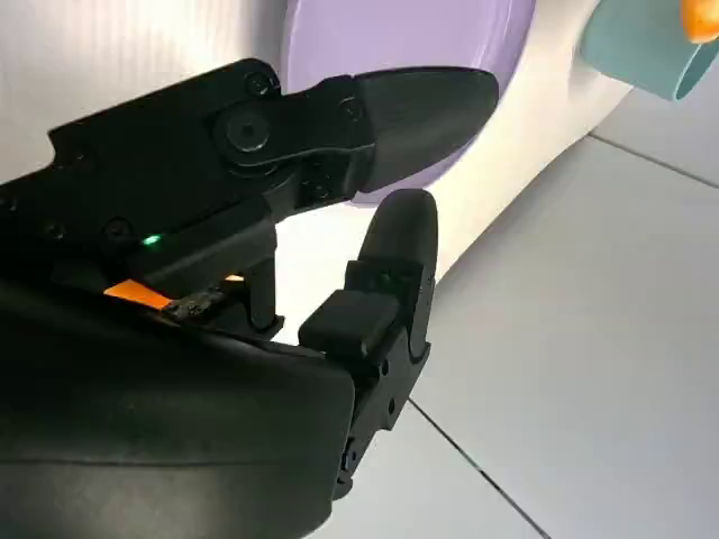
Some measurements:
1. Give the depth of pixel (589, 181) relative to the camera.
22.6 in
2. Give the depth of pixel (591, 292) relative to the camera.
20.5 in
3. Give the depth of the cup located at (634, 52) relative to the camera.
15.1 in
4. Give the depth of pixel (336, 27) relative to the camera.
8.8 in
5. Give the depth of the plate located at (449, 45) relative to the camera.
11.4 in
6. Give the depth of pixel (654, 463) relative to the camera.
17.3 in
